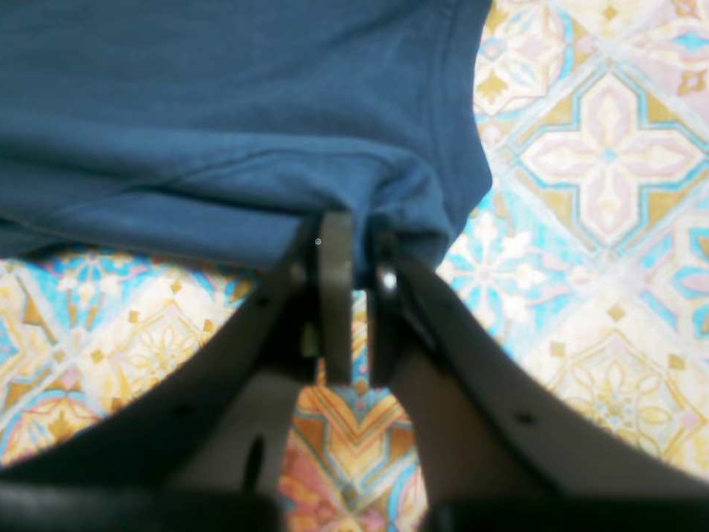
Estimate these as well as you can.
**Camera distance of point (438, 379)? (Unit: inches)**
2.9 in

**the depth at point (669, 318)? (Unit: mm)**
201 mm

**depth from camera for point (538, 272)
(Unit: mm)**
215 mm

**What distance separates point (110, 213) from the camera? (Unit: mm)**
203 mm

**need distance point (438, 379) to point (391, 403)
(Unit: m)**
0.153 m

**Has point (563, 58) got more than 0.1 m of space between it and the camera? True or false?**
true

